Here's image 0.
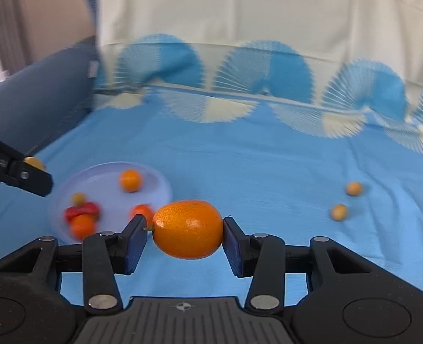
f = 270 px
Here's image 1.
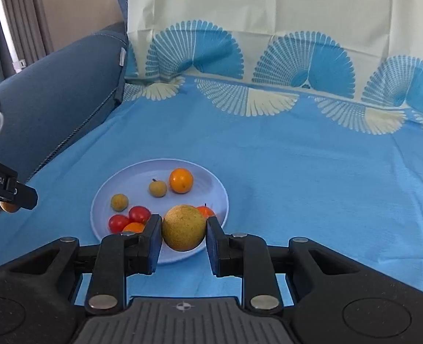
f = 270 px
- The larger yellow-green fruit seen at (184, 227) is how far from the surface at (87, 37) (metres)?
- 0.731 metres
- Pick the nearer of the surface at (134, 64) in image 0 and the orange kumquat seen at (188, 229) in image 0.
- the orange kumquat seen at (188, 229) in image 0
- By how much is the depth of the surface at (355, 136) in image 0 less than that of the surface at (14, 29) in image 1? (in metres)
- 0.109 metres
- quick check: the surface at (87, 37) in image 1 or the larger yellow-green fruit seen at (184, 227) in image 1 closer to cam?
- the larger yellow-green fruit seen at (184, 227) in image 1
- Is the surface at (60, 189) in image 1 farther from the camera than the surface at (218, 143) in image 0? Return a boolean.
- false
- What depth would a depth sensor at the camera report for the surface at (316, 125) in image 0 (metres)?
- 0.613 metres
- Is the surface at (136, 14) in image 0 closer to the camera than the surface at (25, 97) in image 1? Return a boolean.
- false
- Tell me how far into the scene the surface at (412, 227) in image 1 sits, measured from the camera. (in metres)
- 0.338 metres
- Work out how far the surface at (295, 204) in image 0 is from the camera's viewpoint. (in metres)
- 0.429 metres
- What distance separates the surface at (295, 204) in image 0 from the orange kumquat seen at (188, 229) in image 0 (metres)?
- 0.344 metres
